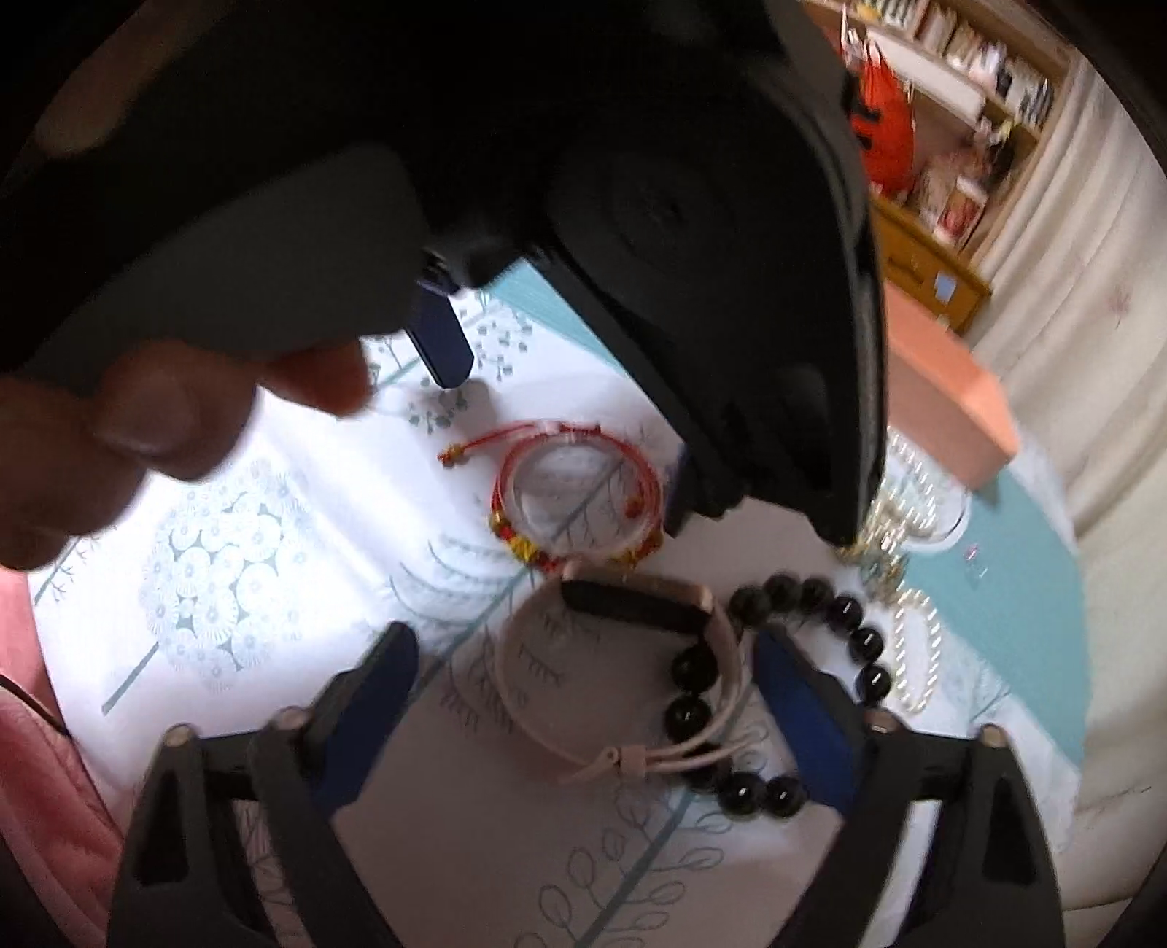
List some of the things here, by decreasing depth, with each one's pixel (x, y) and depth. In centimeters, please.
- red string bracelet: [645, 502], 16.8 cm
- black bead bracelet: [782, 593], 15.1 cm
- black bead bracelet: [740, 794], 11.1 cm

